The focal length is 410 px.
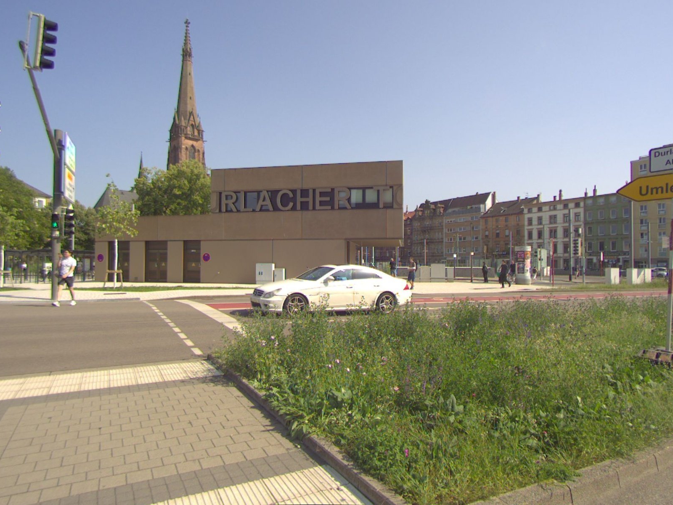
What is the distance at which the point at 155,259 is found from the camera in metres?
28.8

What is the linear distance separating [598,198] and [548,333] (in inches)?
82.6

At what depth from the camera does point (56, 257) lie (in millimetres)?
12578

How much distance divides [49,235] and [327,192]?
15.8m

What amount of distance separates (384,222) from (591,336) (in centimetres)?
2017

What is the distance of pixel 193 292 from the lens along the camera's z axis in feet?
55.2

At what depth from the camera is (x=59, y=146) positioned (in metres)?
15.5

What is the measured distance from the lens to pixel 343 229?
26.4 meters

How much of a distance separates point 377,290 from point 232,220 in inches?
705

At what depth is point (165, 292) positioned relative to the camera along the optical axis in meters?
16.9

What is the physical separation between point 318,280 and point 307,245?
1571 centimetres

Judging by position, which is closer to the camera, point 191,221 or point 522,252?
point 191,221

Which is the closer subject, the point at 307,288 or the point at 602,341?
the point at 602,341

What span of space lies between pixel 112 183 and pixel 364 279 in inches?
633

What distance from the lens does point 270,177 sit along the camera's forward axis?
89.4 feet

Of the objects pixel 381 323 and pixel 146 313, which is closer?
pixel 381 323

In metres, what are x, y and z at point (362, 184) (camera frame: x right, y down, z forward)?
(1.62, -4.16, 26.50)

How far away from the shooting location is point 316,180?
26.7m

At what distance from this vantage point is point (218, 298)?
589 inches

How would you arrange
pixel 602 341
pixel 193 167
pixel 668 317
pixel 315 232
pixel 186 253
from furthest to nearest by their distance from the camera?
pixel 193 167 > pixel 186 253 > pixel 315 232 > pixel 668 317 > pixel 602 341

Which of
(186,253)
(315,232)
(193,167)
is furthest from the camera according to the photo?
(193,167)

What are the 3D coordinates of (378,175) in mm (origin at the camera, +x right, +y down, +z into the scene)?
(2597, -4639, 26125)

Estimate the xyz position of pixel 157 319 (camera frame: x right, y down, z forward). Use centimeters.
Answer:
(-421, 150, 952)
